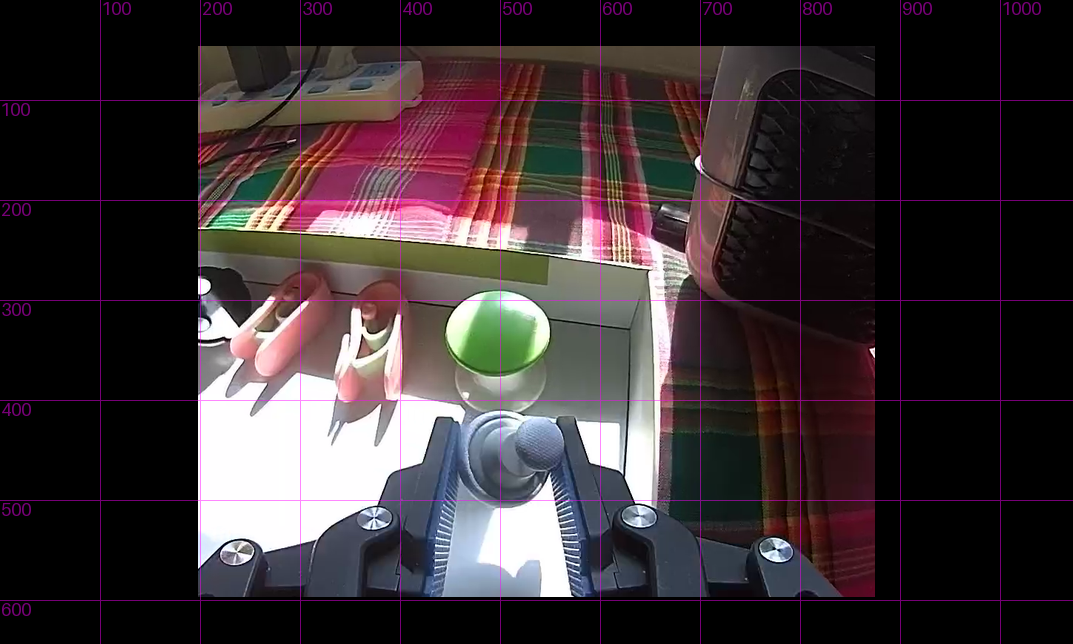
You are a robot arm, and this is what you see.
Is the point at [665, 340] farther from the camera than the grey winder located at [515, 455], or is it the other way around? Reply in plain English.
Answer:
Between the point at [665, 340] and the grey winder located at [515, 455], the object deeper in the scene is the point at [665, 340].
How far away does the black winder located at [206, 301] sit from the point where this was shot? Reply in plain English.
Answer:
From where the picture was taken, the black winder located at [206, 301] is about 167mm away.
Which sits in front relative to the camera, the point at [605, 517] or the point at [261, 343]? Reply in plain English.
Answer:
Looking at the point at [605, 517] and the point at [261, 343], what sits nearer the lens is the point at [605, 517].
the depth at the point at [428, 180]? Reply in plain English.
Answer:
From where the picture was taken, the point at [428, 180] is about 256mm away.
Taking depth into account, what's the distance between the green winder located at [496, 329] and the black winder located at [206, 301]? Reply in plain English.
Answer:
Between the green winder located at [496, 329] and the black winder located at [206, 301], the distance is 138mm.
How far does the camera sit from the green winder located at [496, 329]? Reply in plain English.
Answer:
The distance from the camera to the green winder located at [496, 329] is 146mm.
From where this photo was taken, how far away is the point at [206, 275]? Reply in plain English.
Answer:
The camera depth at the point at [206, 275] is 174mm.
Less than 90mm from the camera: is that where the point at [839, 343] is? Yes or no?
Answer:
No.
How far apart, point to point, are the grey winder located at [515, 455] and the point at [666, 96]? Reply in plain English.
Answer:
The distance from the grey winder located at [515, 455] to the point at [666, 96] is 367mm.
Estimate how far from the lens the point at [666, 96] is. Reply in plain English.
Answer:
The image puts the point at [666, 96] at a depth of 361mm.
